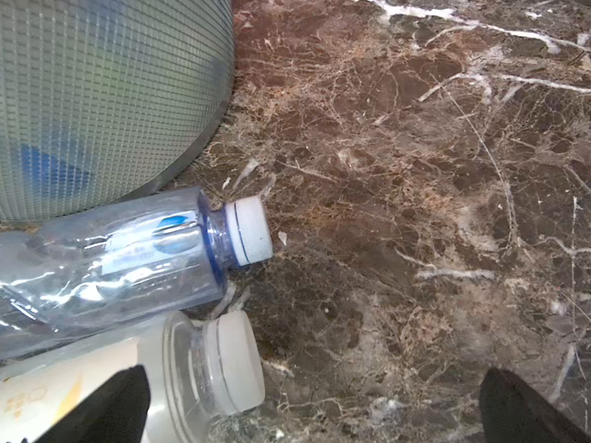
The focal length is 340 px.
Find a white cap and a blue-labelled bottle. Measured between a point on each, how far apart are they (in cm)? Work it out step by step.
White cap: at (249, 234), depth ≈ 16.6 cm
Blue-labelled bottle: at (8, 294), depth ≈ 14.5 cm
Gap across the image ≈ 10.0 cm
Depth gap = 16.6 - 14.5 = 2.1 cm
Distance = √(gap across the image² + depth gap²) = √(10.0² + 2.1²) = 10.2 cm
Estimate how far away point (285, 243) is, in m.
0.21
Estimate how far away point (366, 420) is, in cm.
18.0
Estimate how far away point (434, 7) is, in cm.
28.1
